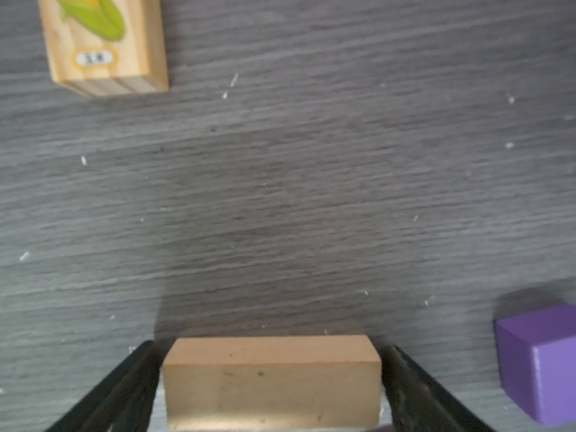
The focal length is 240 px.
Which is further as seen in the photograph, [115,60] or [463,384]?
[463,384]

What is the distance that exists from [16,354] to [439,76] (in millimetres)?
191

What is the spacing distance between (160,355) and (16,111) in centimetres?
10.0

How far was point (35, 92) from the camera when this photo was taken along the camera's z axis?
0.263 ft

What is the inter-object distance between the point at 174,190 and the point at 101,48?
4.3 centimetres

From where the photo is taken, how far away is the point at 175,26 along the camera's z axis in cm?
8.0

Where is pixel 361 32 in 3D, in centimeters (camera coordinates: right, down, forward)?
(2.5, -5.8, 8.4)

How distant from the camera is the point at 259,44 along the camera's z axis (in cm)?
8.3

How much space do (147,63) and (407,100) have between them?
0.280ft

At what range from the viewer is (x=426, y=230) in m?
0.094

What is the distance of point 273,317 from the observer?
0.312ft

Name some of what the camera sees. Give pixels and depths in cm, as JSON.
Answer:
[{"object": "tan bar", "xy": [271, 382], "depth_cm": 8.1}]

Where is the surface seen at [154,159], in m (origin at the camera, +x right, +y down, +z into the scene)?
(-0.049, -0.019, 0.085)

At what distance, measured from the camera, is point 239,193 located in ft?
0.291

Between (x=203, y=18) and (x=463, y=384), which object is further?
(x=463, y=384)

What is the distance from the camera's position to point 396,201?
0.092 meters

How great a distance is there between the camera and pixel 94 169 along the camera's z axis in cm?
8.4
